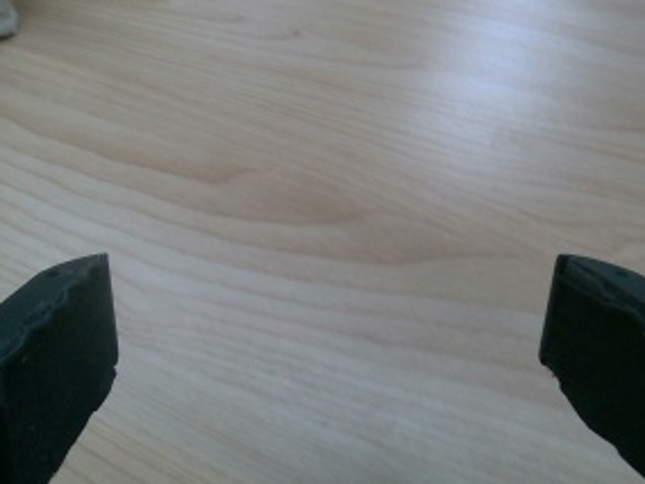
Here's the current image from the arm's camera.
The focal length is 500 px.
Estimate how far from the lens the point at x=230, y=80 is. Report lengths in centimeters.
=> about 24 cm
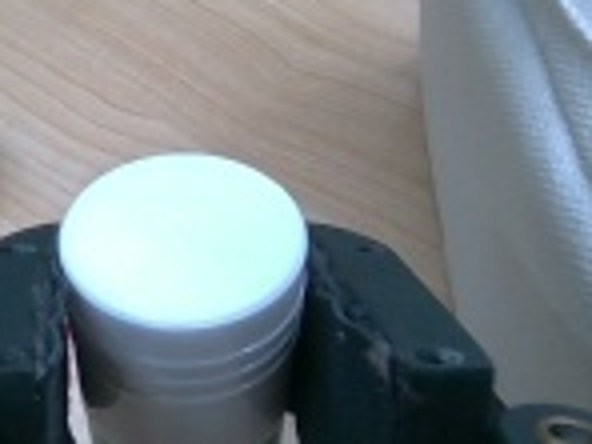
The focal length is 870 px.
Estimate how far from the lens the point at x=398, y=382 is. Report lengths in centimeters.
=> about 8 cm
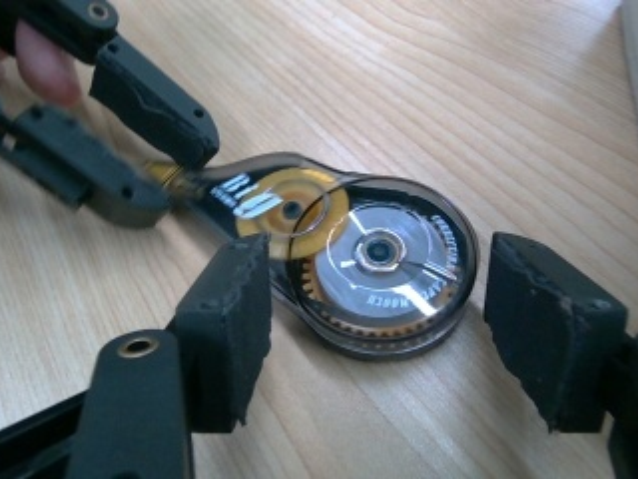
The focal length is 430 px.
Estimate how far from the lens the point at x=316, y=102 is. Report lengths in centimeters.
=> about 16 cm
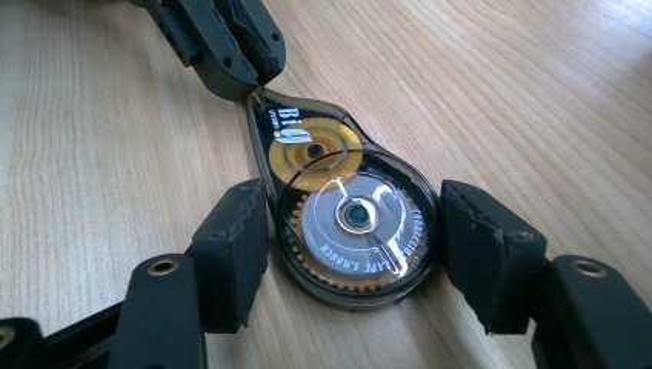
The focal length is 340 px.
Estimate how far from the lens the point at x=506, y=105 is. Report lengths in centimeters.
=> about 14 cm
